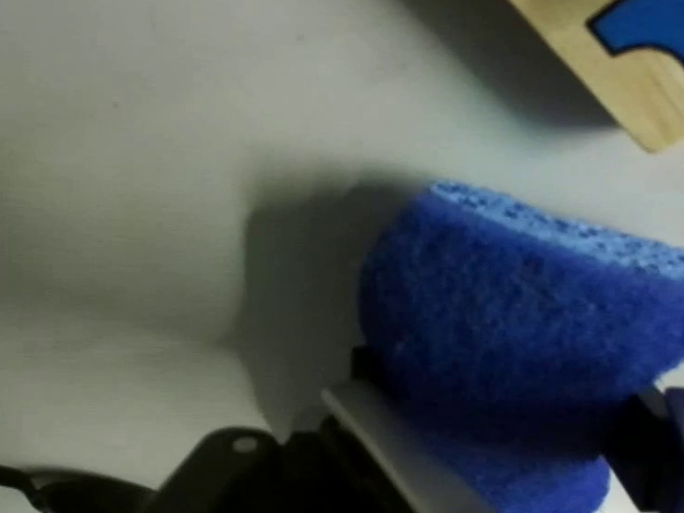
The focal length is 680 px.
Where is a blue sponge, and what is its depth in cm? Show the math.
Position in the image: (533, 311)
Opposite edges: (390, 227), (622, 403)
Span in pixels = sqrt((622 - 390)^2 + (403 - 227)^2) = 291 px
Actual span: about 5.9 cm
Distance = focal length * actual span / span in pixels = 680 * 5.9 / 291 = 13.8 cm
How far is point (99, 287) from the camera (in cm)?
19.5
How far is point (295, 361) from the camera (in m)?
0.204
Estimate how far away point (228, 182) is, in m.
0.160
